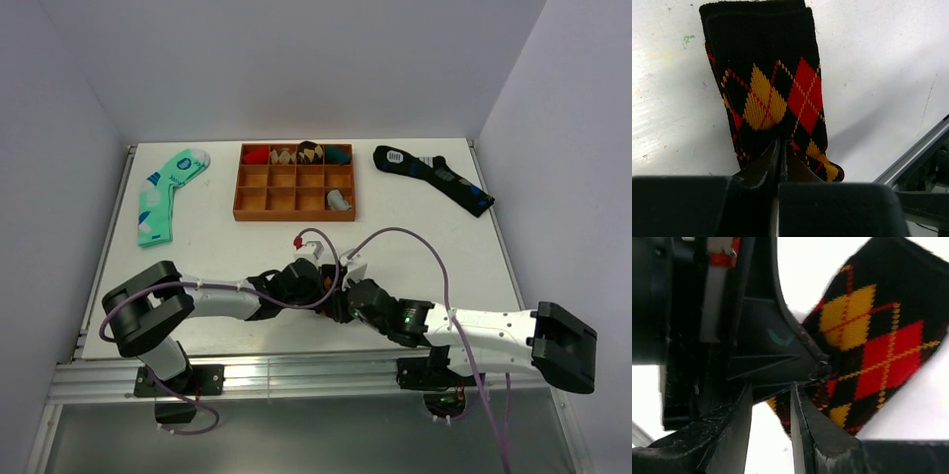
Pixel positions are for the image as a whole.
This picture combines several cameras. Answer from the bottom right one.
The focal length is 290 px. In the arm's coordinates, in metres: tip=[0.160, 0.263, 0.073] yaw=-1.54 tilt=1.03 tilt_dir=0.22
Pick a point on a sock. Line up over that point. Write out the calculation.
Sock: pixel (886, 327)
Where the gripper would land: (779, 392)
Offset right in the image ≈ 0.059 m
Offset up in the image ≈ 0.039 m
Image right, in the arm's axes = (cos(yaw), sin(yaw)) = (cos(-1.54), sin(-1.54)) = (0.031, -1.000)
Image up, in the arm's axes = (-sin(yaw), cos(yaw)) = (1.000, 0.031)
Move = offset right × image right + offset up × image up = 0.059 × (0.031, -1.000) + 0.039 × (1.000, 0.031) = (0.041, -0.058) m
Goal = tip + move = (0.160, 0.263) + (0.041, -0.058) = (0.201, 0.205) m
Distance to move = √(0.041² + (-0.058)²) = 0.071 m
Lined up before the move (within 0.02 m)? 0.071 ≥ 0.02, so no
